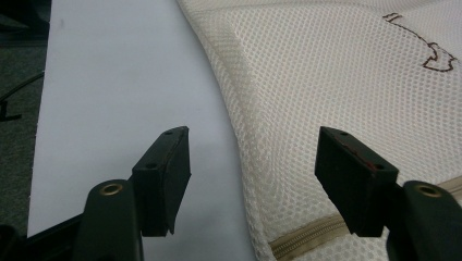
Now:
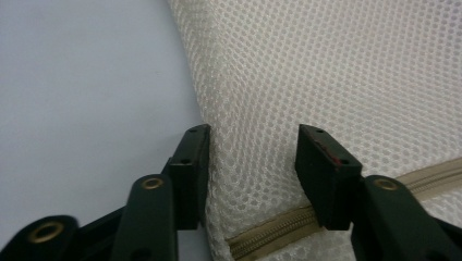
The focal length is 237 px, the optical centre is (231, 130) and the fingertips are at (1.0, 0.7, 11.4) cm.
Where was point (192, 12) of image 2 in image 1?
[226, 57]
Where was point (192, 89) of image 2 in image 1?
[228, 122]
